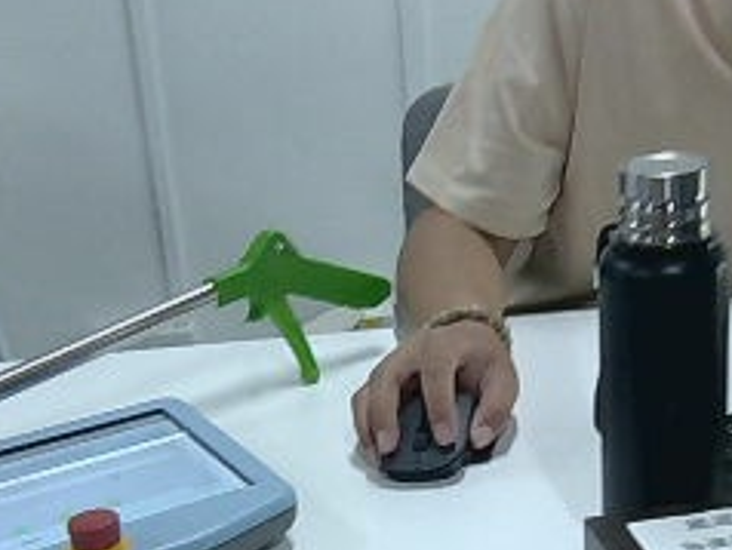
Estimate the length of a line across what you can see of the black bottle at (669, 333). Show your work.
True span ~ 6.4 cm
Opposite edges: (601, 333), (724, 333)
Span in pixels = 724 - 601 = 123 px
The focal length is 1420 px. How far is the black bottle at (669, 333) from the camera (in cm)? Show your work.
Distance = focal length * true span / span in pixels = 1420 * 6.4 / 123 = 73.9 cm
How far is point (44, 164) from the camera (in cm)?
220.2
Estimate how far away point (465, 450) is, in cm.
95.6
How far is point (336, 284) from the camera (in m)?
1.103
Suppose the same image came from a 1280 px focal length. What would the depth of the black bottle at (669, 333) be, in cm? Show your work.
Distance = focal length * true span / span in pixels = 1280 * 6.4 / 123 = 66.6 cm
